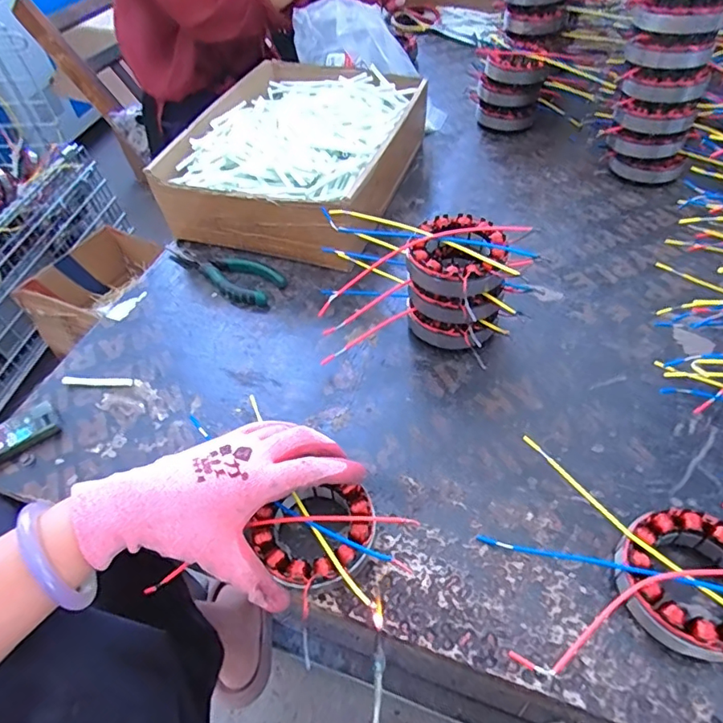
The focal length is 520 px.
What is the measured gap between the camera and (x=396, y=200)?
2.150 feet

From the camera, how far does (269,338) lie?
0.518 m

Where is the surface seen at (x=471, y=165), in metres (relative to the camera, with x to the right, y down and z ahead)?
(0.151, -0.270, 0.708)

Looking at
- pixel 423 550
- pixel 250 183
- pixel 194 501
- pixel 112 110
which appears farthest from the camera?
pixel 112 110

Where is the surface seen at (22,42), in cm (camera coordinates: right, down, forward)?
(-70.5, -66.5, 107.3)

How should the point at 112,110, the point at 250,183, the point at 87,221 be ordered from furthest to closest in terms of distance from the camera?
the point at 87,221
the point at 112,110
the point at 250,183

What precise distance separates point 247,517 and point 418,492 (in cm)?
13.8

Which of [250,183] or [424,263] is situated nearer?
[424,263]

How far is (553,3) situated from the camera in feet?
2.307

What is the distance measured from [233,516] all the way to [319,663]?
470mm

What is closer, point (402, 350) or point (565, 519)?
point (565, 519)

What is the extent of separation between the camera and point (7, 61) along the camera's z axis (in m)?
1.101

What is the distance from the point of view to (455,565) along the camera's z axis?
36.4 cm

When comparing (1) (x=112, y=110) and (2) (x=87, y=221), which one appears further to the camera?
(2) (x=87, y=221)

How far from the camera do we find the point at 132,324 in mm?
536

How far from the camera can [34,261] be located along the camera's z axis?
44.89 inches

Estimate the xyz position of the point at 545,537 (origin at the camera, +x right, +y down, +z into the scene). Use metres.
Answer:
(0.134, 0.128, 0.373)

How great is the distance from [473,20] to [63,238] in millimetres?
1022

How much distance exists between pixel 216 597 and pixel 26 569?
1.432 ft

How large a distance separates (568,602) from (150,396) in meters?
0.381

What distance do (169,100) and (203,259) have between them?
52.9 cm

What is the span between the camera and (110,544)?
299 mm

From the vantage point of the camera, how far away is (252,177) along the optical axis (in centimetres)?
56.1
